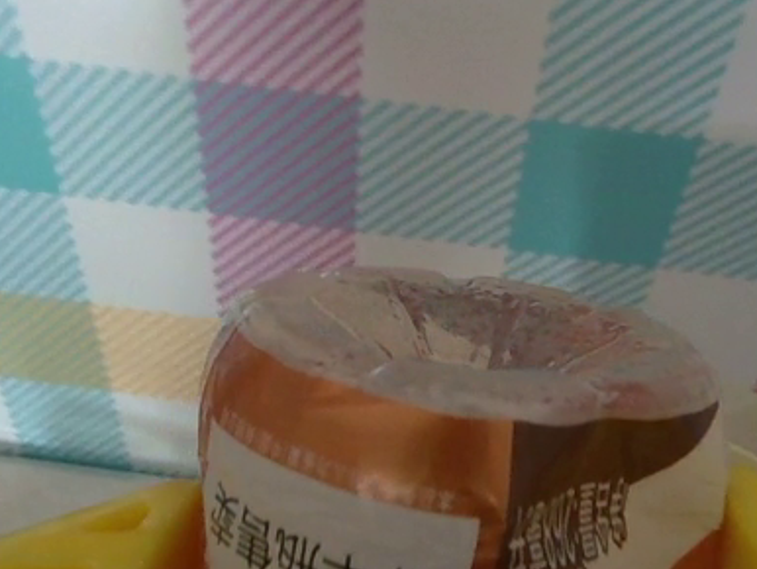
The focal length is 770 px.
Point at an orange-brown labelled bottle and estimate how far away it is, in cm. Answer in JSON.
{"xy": [459, 477], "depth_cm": 6.0}
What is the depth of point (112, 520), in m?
0.08
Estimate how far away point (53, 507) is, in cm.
57.0
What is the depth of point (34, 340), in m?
0.53
